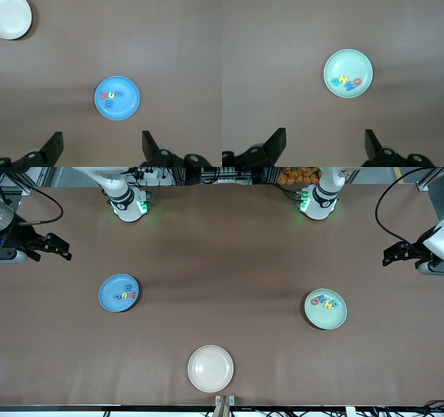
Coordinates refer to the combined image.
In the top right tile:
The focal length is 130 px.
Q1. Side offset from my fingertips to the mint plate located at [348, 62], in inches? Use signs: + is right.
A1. +2.7

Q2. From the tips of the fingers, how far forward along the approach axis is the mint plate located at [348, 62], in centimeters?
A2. 41.2

